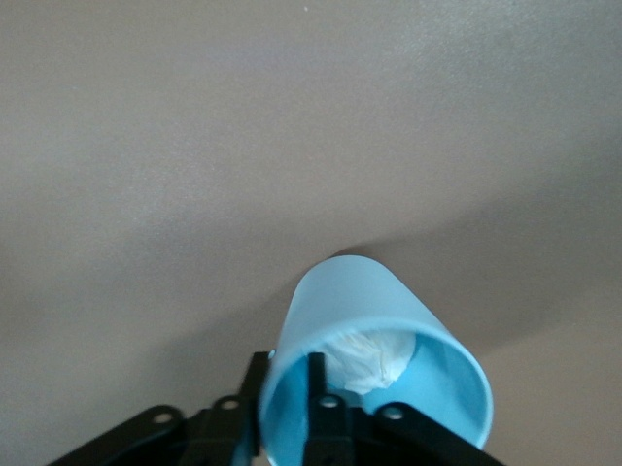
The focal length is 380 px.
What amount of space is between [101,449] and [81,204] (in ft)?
0.476

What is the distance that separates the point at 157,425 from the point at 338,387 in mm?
96

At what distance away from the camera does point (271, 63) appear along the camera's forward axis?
17.8 cm

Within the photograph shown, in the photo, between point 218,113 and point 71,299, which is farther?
point 71,299

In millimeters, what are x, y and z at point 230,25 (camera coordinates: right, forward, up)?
(-39, 176, 98)

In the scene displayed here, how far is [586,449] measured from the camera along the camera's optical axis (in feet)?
0.699

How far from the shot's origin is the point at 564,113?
0.171m

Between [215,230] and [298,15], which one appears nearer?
[298,15]

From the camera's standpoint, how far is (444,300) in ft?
0.653

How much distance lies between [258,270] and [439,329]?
4.10 inches

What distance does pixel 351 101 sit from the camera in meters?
0.179

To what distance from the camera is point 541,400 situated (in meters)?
0.208

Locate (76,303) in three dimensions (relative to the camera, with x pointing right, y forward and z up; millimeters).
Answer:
(-137, 216, -40)

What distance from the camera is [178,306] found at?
0.690 feet

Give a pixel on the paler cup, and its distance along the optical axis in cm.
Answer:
[361,302], 13.6 cm

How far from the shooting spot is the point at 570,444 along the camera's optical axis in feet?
0.699

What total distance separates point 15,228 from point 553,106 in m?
0.284

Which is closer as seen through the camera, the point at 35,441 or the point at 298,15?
the point at 298,15
